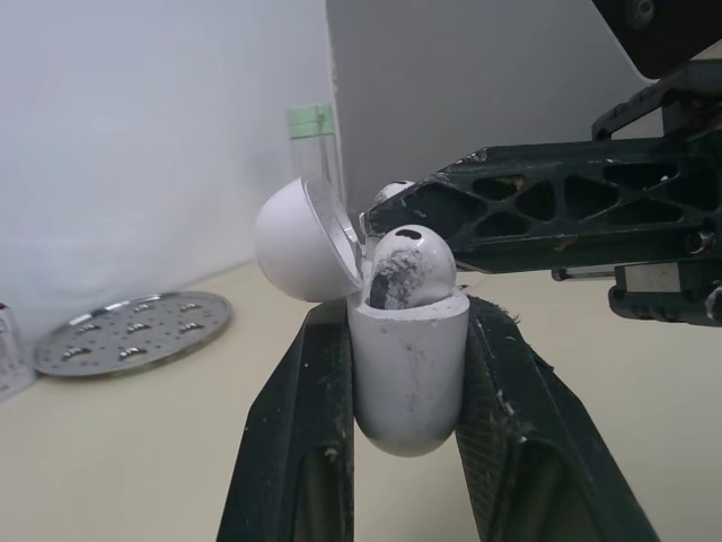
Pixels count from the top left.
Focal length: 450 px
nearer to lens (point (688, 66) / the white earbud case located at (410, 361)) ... The white earbud case located at (410, 361)
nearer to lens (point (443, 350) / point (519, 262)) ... Point (443, 350)
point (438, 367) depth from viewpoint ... 7 centimetres
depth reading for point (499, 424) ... 6 centimetres
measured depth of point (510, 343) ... 7 centimetres
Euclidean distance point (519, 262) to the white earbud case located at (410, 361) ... 4 centimetres
